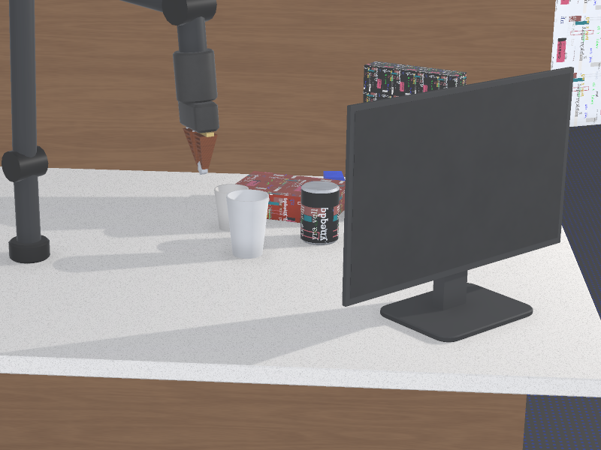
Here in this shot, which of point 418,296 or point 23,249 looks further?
point 23,249

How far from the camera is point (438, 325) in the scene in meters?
2.100

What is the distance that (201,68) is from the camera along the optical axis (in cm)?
197.7

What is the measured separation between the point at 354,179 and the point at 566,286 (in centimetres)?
56.7

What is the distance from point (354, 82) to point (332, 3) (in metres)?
0.191

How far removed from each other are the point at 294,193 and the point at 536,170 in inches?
23.56

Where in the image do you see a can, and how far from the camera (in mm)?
[319,212], 2483 mm

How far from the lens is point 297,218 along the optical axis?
2.638 m

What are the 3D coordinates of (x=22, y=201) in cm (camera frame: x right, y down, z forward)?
(-50.3, -4.3, 236.1)

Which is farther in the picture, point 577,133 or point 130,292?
point 577,133

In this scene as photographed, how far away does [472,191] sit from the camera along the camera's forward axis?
2.121 meters

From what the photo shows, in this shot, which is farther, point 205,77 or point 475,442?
point 475,442

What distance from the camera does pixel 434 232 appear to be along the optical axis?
208.6cm

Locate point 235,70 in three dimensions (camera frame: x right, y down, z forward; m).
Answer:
(-0.151, -0.361, 3.036)

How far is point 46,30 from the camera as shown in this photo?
3036mm

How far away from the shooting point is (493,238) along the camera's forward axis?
218.7 cm

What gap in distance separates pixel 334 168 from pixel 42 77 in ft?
2.369

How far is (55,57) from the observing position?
10.021 feet
